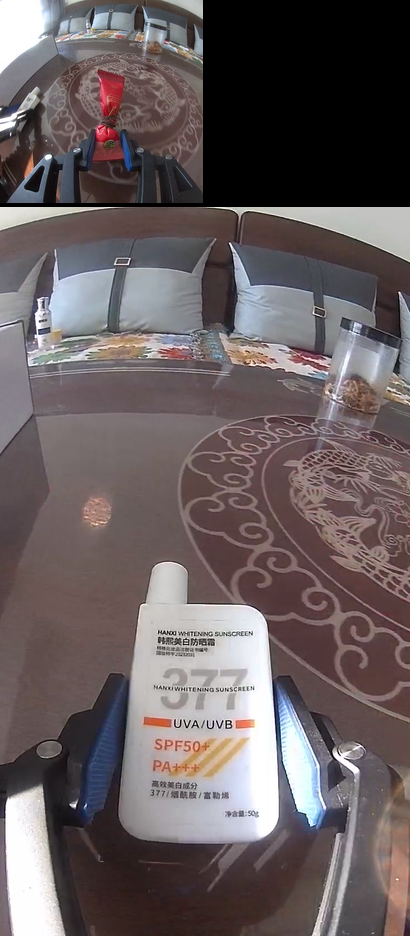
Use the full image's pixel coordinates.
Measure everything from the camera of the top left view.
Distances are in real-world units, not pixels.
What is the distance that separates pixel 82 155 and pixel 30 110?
0.475ft

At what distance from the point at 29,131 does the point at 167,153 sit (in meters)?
0.243

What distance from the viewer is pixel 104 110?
10.5 cm

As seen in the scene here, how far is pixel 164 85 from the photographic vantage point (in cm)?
18.1

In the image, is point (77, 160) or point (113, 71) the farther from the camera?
point (113, 71)

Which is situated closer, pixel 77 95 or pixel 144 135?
pixel 144 135

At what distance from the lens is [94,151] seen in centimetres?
9.3

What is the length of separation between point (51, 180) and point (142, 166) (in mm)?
66

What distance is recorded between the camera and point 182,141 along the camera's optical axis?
0.336 feet

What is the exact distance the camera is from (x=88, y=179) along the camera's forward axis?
0.304ft

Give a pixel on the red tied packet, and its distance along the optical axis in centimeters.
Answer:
(109, 109), 10.3 centimeters

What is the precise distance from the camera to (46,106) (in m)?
0.176

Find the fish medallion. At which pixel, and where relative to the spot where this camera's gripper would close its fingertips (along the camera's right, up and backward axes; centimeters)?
[137,100], offset (5.4, 4.6, -3.6)

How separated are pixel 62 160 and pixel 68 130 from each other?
77 millimetres

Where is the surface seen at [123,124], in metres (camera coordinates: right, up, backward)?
(0.033, -0.034, -0.137)

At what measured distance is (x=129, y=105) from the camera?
0.516 ft

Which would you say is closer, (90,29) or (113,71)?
(113,71)

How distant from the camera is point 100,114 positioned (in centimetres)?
15.2

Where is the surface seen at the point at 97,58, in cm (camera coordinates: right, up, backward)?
(-1.2, 13.2, -27.4)
